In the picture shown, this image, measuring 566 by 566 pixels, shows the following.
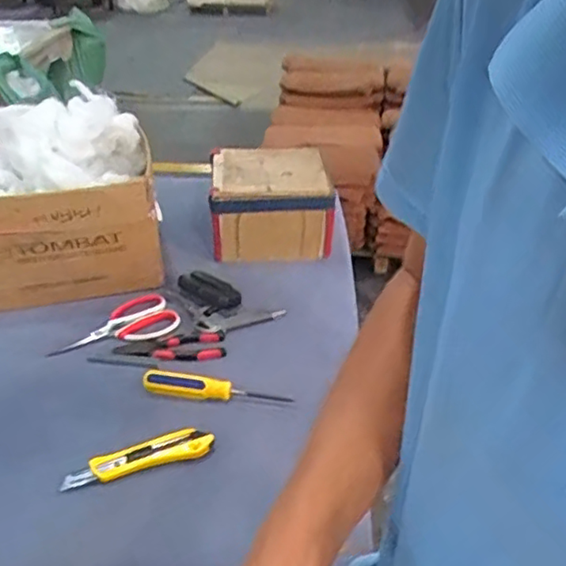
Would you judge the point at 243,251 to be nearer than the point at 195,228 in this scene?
Yes

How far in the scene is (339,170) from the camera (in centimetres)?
214.9

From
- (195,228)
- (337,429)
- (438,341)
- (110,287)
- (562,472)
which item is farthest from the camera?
(195,228)

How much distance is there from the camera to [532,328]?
0.794ft

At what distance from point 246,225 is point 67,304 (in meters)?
0.31

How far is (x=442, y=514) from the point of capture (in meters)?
0.31

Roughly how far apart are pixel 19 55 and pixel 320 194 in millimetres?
1715

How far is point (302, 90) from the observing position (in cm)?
256.2

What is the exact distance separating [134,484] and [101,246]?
38.8cm

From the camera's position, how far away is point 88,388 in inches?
32.77

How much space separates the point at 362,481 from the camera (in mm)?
351

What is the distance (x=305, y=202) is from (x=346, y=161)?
119.2cm

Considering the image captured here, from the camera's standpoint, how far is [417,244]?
16.43 inches

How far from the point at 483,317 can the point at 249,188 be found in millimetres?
795

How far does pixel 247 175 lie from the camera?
1074 millimetres

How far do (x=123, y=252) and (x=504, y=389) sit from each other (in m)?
0.78

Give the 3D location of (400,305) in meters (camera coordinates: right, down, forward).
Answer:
(0.078, 0.015, 0.412)

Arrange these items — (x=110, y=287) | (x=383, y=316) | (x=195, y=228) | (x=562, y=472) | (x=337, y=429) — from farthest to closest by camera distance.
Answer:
(x=195, y=228) > (x=110, y=287) > (x=383, y=316) > (x=337, y=429) > (x=562, y=472)

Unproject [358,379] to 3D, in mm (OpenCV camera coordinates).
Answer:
(47, 61, 393)

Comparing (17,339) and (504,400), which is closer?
(504,400)

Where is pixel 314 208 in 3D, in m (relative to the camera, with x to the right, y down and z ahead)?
(0.053, -0.124, 1.038)

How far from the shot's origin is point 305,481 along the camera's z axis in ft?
1.16
